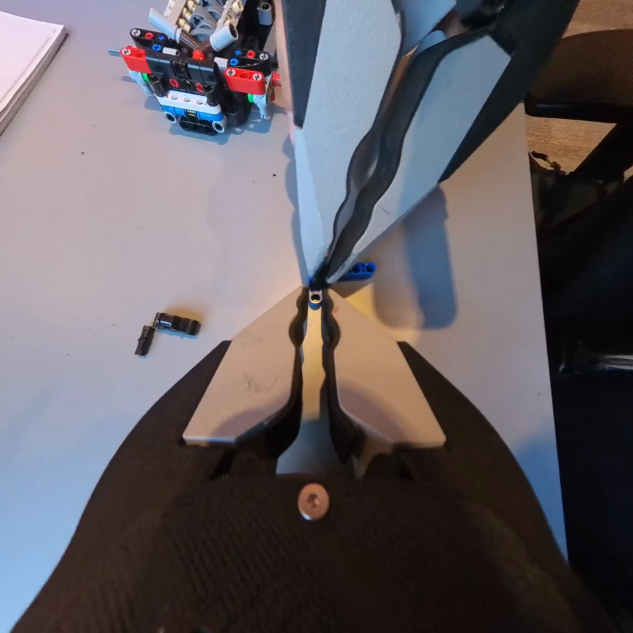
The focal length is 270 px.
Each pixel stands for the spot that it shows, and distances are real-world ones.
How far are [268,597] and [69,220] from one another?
212 millimetres

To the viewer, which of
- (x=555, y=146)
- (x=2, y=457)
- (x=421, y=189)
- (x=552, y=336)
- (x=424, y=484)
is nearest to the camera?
(x=424, y=484)

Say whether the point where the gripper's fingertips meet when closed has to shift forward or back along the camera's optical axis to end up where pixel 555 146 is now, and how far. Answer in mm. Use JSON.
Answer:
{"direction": "forward", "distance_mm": 840}

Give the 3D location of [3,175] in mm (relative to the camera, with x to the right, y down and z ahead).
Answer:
(-196, -88, 166)

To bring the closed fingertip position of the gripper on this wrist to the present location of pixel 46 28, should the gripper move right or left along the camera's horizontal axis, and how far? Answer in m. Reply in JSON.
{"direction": "left", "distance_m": 0.194}

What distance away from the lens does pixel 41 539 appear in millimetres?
122

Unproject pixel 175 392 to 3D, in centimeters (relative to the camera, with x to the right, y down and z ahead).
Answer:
(-4.0, 2.2, 7.6)

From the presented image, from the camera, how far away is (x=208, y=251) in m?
0.16

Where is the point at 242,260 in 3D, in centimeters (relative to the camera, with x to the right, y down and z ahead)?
(-4.4, -3.3, 15.8)

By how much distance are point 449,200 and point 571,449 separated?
172 millimetres

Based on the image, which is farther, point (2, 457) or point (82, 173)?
point (82, 173)

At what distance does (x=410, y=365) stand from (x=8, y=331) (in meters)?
0.21

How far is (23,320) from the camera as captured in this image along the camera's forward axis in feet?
0.48

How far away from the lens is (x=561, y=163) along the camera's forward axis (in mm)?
972

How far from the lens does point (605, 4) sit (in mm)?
1183

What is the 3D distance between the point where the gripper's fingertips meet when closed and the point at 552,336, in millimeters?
165

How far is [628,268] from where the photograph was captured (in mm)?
156

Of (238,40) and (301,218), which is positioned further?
(238,40)

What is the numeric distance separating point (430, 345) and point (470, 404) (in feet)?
0.26

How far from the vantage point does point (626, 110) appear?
231mm

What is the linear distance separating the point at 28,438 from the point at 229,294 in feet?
0.40

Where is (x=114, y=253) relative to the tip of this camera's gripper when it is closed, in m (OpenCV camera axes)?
(-0.119, -0.022, 0.004)

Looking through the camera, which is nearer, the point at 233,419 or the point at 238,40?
the point at 233,419

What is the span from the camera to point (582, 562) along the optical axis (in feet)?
0.57

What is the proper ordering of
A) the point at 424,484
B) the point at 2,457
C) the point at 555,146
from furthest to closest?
the point at 555,146 → the point at 2,457 → the point at 424,484

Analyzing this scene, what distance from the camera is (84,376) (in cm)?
14.0

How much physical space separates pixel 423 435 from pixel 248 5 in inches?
10.17
